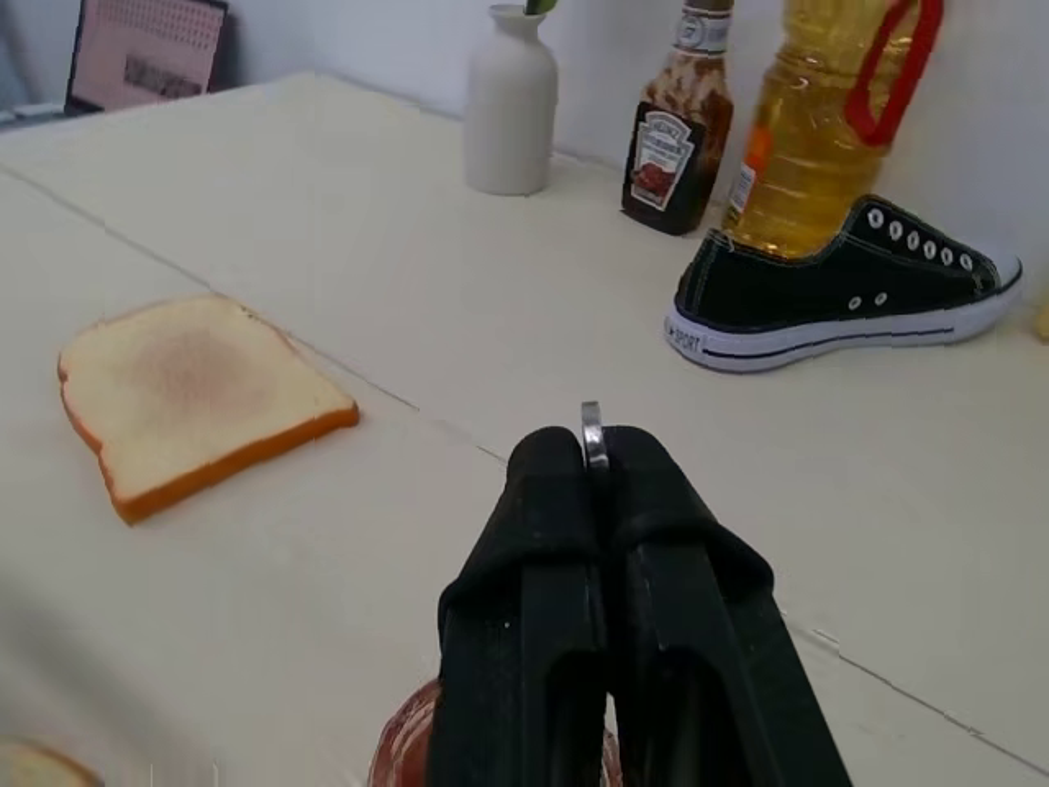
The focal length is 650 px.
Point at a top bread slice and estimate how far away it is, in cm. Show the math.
Pixel: (187, 392)
Edges: (84, 438), (290, 345)
Size in the image = sqrt((290 - 84)**2 + (438 - 345)**2) = 226 px
Actual size ~ 10.9 cm
Depth = focal length * actual size / size in the image = 650 * 10.9 / 226 = 31.3 cm
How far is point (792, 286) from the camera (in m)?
0.390
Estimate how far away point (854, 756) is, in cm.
22.6
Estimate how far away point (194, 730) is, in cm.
21.2
